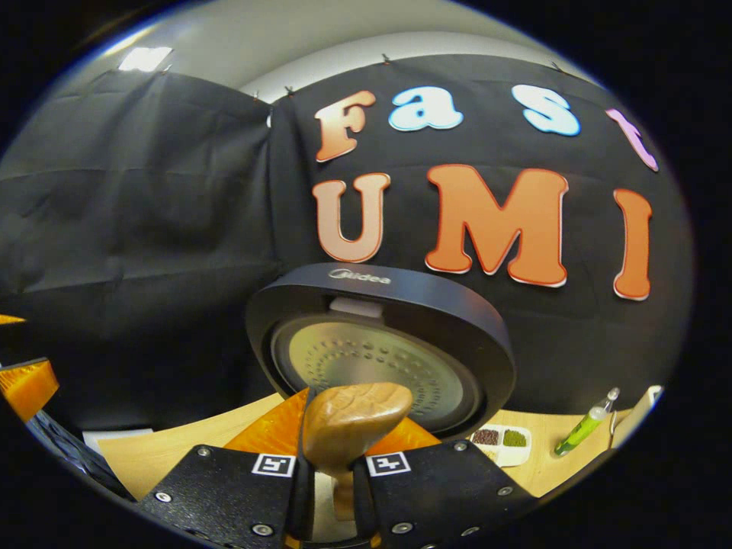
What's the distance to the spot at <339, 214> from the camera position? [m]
0.762 m
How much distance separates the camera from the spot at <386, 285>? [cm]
13.6 cm
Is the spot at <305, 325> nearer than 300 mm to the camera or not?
yes
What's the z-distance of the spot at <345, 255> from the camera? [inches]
30.1 in
